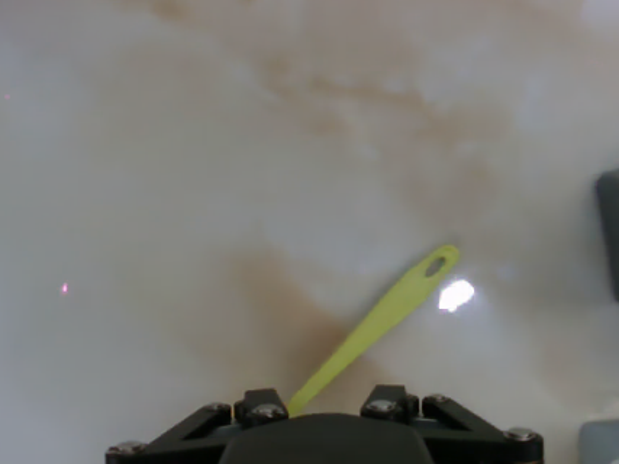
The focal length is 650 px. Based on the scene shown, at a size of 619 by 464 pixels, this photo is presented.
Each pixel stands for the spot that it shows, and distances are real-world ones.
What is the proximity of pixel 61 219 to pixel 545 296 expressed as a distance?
0.259 meters

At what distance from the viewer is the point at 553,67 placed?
323 mm

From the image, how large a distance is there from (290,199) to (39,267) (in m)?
0.137

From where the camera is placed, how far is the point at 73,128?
33.6 cm

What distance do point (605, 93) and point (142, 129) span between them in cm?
23.4

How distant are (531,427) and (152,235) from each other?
232mm

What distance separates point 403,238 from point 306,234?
2.02 inches

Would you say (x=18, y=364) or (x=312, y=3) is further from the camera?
(x=18, y=364)

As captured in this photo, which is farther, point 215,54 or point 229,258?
point 229,258

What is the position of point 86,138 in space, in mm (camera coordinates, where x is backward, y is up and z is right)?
(-336, 47, -113)

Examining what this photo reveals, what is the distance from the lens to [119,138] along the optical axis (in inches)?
13.23

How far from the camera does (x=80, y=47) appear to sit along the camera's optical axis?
32.7 cm

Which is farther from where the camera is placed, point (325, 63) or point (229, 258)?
point (229, 258)

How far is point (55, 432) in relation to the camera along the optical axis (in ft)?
1.208

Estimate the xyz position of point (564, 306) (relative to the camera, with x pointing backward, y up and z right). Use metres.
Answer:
(-0.349, -0.040, 0.137)

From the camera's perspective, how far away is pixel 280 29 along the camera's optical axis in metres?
0.323

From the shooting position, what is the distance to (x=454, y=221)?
34.1 centimetres

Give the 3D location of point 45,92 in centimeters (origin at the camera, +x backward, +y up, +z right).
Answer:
(-33.2, 7.0, -13.2)

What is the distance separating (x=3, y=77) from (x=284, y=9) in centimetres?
14.4

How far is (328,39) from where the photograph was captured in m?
0.324

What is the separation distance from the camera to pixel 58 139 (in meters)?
0.337
